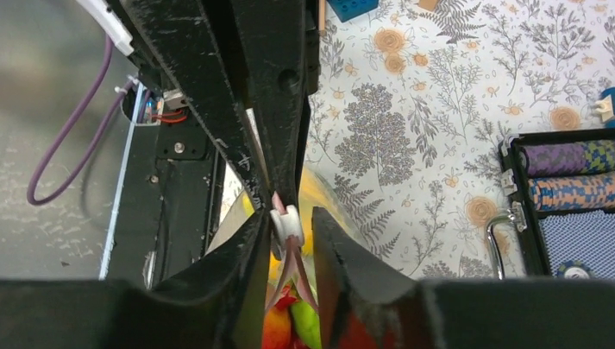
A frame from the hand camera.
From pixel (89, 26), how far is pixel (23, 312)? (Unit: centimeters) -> 70.0 cm.
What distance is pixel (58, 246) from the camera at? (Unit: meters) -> 0.475 m.
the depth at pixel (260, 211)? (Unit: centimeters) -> 13.6 cm.
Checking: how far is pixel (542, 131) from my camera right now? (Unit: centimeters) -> 51.4 cm.
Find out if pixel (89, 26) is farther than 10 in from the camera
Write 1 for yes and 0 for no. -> 1
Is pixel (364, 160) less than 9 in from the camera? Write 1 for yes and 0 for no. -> 0
